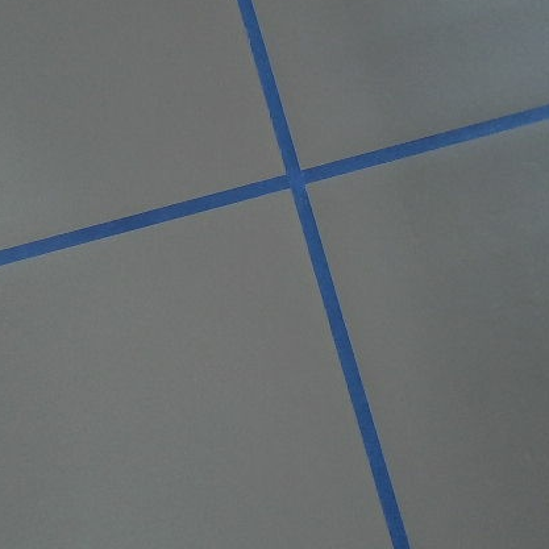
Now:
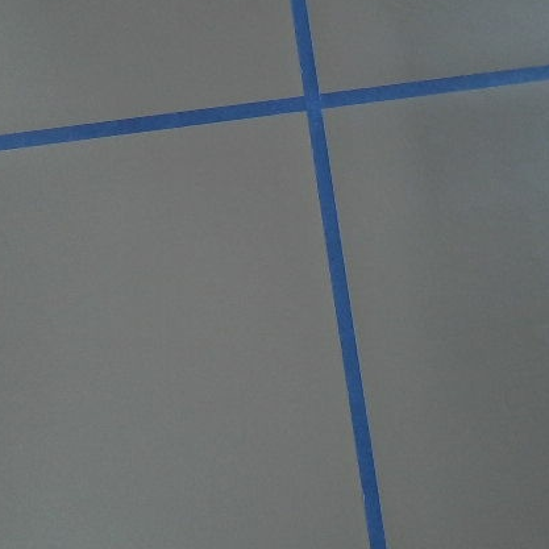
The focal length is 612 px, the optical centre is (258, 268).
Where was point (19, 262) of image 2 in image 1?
[32, 370]
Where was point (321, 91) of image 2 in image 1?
[302, 168]
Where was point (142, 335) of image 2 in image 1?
[159, 426]
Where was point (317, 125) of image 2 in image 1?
[303, 200]
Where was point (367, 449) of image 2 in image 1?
[396, 514]
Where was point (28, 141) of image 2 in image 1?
[29, 252]
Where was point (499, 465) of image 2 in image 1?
[531, 514]
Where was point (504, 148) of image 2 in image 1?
[487, 198]
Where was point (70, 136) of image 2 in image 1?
[68, 242]
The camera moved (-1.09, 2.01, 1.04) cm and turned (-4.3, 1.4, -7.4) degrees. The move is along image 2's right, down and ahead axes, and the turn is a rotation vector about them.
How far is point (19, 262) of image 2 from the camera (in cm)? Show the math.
Same point in image 1: (32, 370)
Lens distortion: small
Without the rotation = (32, 370) rotated by (4.3, -1.4, 7.4) degrees = (8, 293)
Disparity in y = 293 - 262 = 31 px
Pixels from centre = 293 - 268 = 25 px
Depth = (focal length * move down - pixels from centre * move ahead) / disparity = (612 * 2.01 - 25 * 1.04) / 31 = (1230.12 - 26) / 31 = 1204.12 / 31 = 38.8 cm
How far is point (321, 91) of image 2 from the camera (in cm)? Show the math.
Same point in image 1: (302, 168)
Lens distortion: small
Without the rotation = (302, 168) rotated by (4.3, -1.4, 7.4) degrees = (303, 126)
Disparity in y = 126 - 91 = 35 px
Pixels from centre = 126 - 268 = -142 px
Depth = (focal length * move down - pixels from centre * move ahead) / disparity = (612 * 2.01 - (-142) * 1.04) / 35 = (1230.12 - (-147.68)) / 35 = 1377.8 / 35 = 39.4 cm
